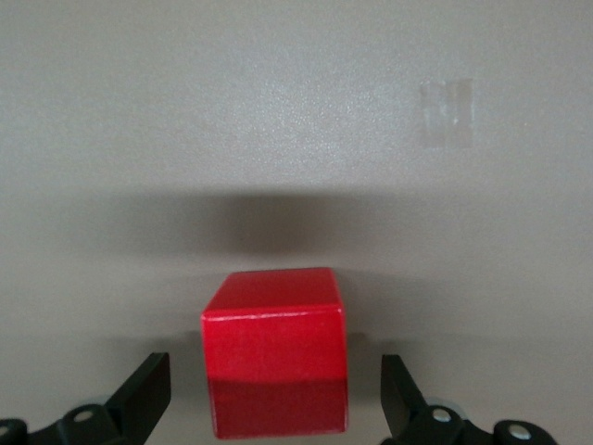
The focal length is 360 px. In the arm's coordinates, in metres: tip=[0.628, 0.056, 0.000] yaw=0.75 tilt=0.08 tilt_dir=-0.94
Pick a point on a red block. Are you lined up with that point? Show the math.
Red block: pixel (275, 350)
Where the gripper would land: (276, 362)
Gap right in the picture ≈ 0.003 m
Gap up in the picture ≈ 0.026 m
Picture right, in the arm's axes = (cos(yaw), sin(yaw)) = (cos(0.75), sin(0.75)) = (0.732, 0.682)
Picture up, in the arm's axes = (-sin(yaw), cos(yaw)) = (-0.682, 0.732)
Move = gap right * picture right + gap up * picture up = 0.003 * (0.732, 0.682) + 0.026 * (-0.682, 0.732) = (-0.016, 0.021) m
Target = tip + move = (0.628, 0.056) + (-0.016, 0.021) = (0.612, 0.077) m
Length of the move = sqrt((-0.016)^2 + 0.021^2) = 0.026 m
Lined up (within 0.02 m)? 0.026 >= 0.02, so no
